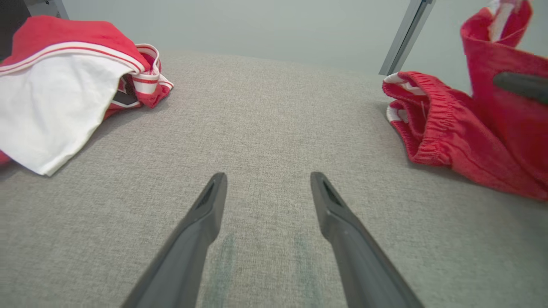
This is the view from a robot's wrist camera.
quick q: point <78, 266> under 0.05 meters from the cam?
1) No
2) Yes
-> 1
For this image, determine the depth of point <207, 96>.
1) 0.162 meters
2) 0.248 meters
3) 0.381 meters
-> 2
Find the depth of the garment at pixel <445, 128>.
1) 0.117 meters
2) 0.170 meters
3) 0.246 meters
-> 2
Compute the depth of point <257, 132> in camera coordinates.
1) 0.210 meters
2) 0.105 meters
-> 1
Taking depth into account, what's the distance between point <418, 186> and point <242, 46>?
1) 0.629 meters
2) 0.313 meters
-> 1
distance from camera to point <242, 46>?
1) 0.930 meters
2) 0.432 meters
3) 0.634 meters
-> 3
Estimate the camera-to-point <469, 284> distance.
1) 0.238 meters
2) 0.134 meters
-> 2
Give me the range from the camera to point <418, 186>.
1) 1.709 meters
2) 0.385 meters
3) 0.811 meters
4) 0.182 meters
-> 4
